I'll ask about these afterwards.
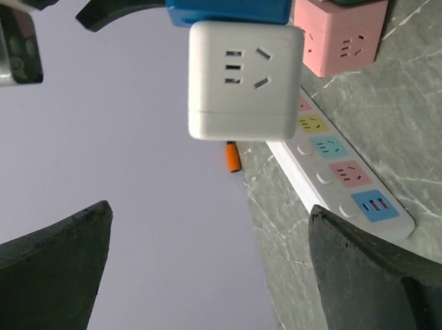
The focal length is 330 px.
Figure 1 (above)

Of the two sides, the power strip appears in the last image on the right.
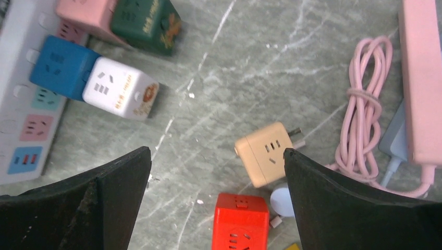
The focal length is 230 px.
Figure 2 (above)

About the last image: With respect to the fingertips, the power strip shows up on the left side of the frame.
